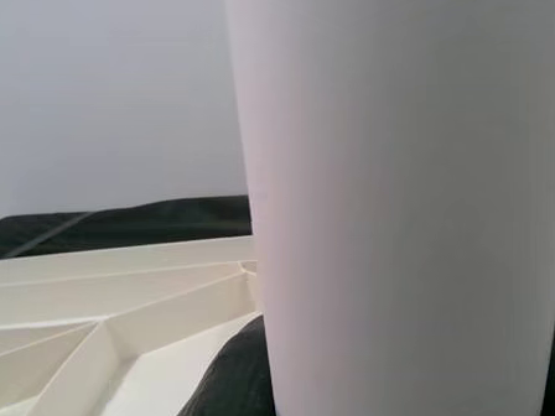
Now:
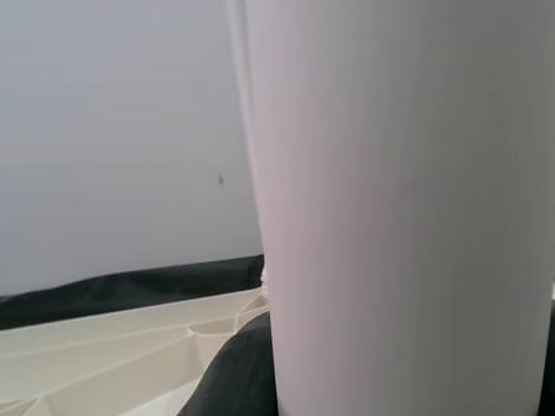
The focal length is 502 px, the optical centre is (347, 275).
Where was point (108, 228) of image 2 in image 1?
[177, 152]
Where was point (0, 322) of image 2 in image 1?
[79, 238]
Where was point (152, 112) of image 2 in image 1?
[223, 31]
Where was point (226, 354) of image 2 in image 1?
on the gripper
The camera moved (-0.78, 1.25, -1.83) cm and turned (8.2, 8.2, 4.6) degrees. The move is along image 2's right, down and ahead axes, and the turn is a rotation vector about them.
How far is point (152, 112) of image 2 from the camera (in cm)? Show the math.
Match in image 1: (223, 31)
Lens distortion: small
Without the rotation = (223, 31) rotated by (-8.2, -8.2, -4.6) degrees = (136, 118)
Parallax in x = 136 - 152 = -16 px
Pixels from centre = 136 - 347 = -211 px
Depth = (focal length * move right - pixels from centre * move ahead) / parallax = (502 * (-0.78) - (-211) * (-1.83)) / (-16) = (-391.56 - 386.13) / (-16) = -777.69 / (-16) = 48.6 cm
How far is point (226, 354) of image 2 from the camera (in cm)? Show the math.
Match in image 1: it moves with the camera, so can't triangulate
Depth ~ 6.9 cm
